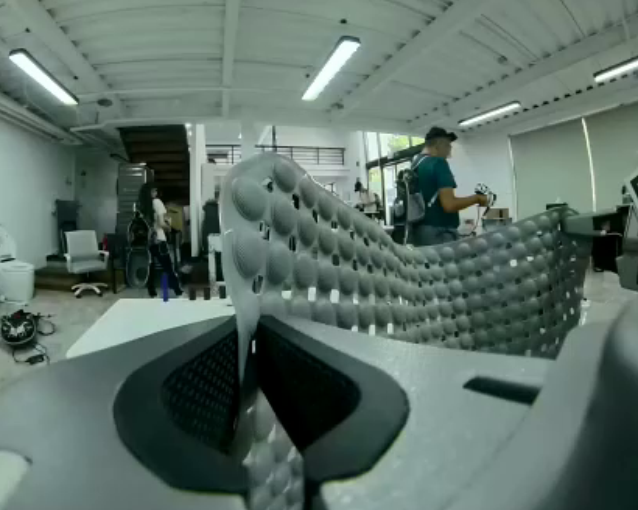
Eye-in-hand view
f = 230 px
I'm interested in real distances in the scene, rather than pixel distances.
From the spot at (259, 25) to the spot at (288, 45) it is 0.43 m.
The camera sees the spot at (417, 221) at a depth of 1.69 m.
Measured from the camera, the spot at (313, 64) is 2.17 m away.
